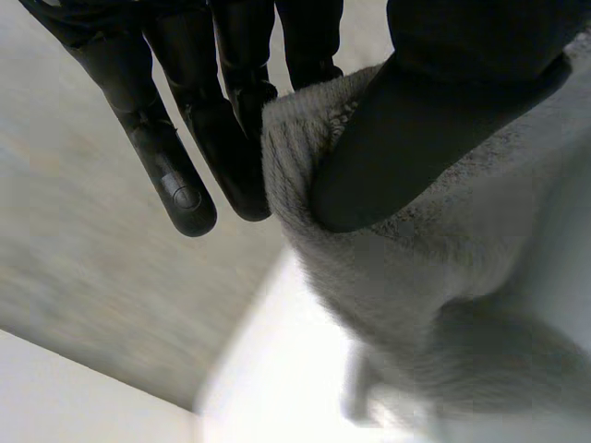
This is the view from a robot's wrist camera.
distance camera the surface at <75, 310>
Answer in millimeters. 616 millimeters
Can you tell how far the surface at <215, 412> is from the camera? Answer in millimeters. 588 millimeters
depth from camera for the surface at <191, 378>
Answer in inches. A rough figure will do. 27 inches
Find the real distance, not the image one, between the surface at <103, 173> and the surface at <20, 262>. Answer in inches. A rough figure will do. 8 inches
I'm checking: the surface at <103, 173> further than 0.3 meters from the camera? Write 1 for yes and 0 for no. 1
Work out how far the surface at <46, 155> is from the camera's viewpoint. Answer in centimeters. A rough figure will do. 59 centimeters
